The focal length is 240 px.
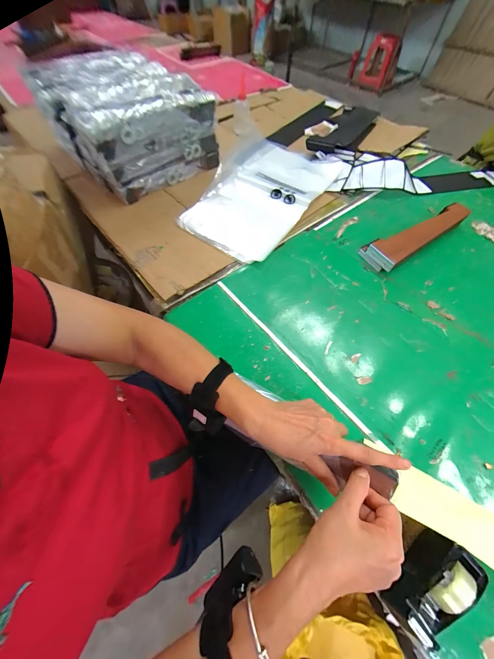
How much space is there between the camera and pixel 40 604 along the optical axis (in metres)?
0.152

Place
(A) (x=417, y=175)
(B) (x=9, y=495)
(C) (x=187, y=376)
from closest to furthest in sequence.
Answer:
(B) (x=9, y=495) < (C) (x=187, y=376) < (A) (x=417, y=175)

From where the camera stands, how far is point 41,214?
1.743ft

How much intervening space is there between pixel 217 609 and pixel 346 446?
8.68 inches

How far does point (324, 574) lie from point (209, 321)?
16.67 inches

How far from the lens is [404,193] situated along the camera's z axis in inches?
29.12

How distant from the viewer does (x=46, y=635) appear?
0.152 metres

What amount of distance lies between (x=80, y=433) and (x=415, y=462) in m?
0.475

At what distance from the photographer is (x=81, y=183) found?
2.454 feet

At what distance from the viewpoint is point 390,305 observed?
549mm

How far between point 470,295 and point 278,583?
66.8cm

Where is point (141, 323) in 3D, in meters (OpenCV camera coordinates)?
(-0.141, -0.008, 0.322)

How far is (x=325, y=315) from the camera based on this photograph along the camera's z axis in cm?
53.6

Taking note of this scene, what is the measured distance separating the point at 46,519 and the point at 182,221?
0.658 meters

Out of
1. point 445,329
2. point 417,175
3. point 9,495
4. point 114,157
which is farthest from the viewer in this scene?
point 417,175

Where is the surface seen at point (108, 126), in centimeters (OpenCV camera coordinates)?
(-32.1, -46.9, 55.7)

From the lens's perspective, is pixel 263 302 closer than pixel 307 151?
Yes

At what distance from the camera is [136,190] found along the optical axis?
68.7 cm

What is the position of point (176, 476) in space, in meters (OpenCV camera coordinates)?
(-0.110, 0.228, 0.374)

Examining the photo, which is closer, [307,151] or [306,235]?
[306,235]

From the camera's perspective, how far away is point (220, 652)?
0.745 feet

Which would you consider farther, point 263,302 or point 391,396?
point 263,302

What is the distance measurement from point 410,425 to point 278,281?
15.19 inches
